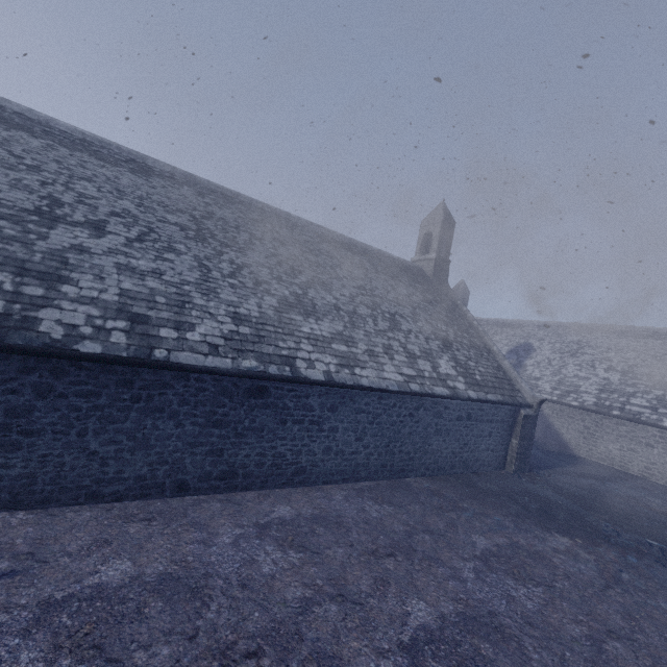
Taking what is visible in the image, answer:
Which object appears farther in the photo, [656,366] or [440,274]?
[656,366]

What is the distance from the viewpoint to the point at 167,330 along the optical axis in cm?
723

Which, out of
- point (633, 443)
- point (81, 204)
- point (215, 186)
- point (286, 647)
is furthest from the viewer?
point (633, 443)

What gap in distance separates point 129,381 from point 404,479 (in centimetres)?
844

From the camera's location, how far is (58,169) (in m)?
9.19

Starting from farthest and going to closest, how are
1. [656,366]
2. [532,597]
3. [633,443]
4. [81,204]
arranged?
1. [656,366]
2. [633,443]
3. [81,204]
4. [532,597]

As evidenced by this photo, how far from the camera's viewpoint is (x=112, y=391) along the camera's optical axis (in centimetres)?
639

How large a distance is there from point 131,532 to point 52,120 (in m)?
12.3

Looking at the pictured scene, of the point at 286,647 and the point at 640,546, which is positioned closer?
the point at 286,647

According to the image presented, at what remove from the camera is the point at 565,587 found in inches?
263

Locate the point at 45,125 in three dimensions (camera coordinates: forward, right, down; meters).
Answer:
(10.19, -8.80, -6.35)

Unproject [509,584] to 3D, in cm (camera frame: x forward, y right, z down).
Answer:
(643, 339, 484)

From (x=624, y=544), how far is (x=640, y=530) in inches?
75.8

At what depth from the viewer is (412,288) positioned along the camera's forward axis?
16.2m

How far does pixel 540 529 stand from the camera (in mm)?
9031

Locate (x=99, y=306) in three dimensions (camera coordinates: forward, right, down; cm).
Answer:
(677, -475, -54)

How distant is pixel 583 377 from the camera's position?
2198 centimetres

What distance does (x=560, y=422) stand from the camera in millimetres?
21125

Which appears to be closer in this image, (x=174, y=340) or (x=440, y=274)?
(x=174, y=340)

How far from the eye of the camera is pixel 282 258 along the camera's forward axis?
1184cm

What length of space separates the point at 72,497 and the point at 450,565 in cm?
739

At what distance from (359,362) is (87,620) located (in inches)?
297

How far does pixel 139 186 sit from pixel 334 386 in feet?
29.0
